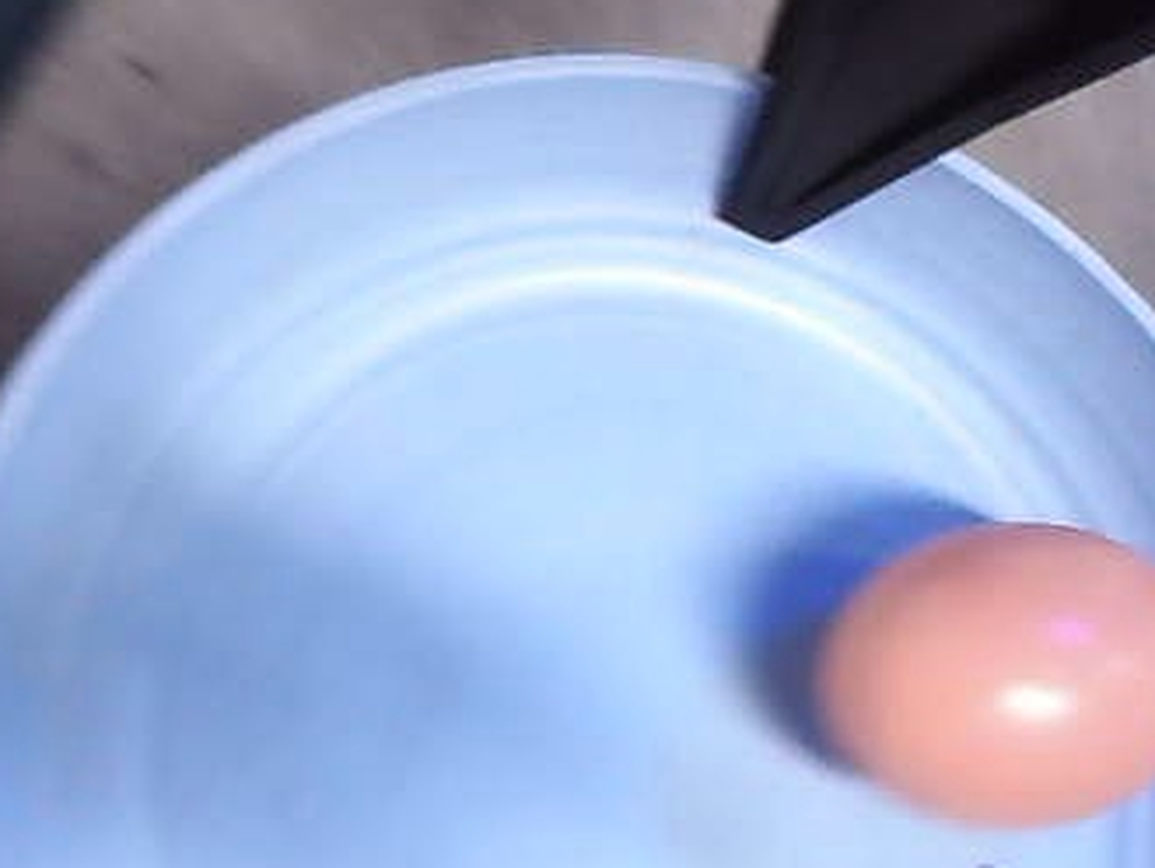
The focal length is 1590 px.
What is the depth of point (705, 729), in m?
0.237
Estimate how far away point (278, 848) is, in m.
0.221
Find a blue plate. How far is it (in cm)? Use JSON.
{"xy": [400, 537], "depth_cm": 23.6}
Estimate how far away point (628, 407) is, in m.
0.246
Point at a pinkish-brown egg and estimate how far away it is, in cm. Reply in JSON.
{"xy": [1013, 677], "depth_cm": 20.1}
